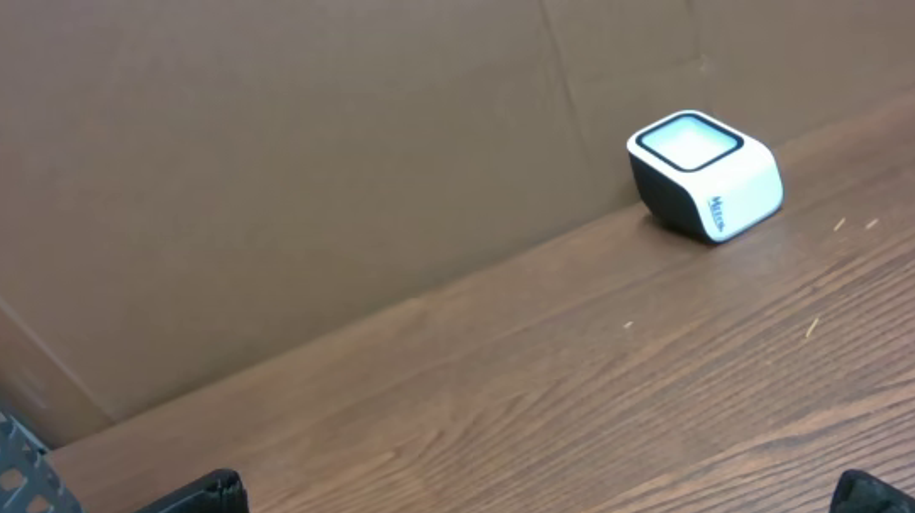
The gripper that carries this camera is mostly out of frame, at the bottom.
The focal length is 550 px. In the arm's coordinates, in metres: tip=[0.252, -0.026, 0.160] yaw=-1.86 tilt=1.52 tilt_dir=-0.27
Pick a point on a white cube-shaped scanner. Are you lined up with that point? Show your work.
White cube-shaped scanner: pixel (705, 171)
Spot straight below the gripper: below the image
Error right in the image ≈ 0.126 m
Error up in the image ≈ 0.404 m
Image right, in the arm's axes = (cos(yaw), sin(yaw)) = (cos(-1.86), sin(-1.86)) = (-0.285, -0.958)
Image up, in the arm's axes = (-sin(yaw), cos(yaw)) = (0.958, -0.285)
Move = error right · image right + error up · image up = 0.126 · (-0.285, -0.958) + 0.404 · (0.958, -0.285) = (0.351, -0.236) m
Goal = tip + move = (0.252, -0.026) + (0.351, -0.236) = (0.603, -0.262) m
Length of the move = √(0.351² + (-0.236)²) = 0.423 m
Lined up (within 0.02 m)? 0.423 ≥ 0.02, so no
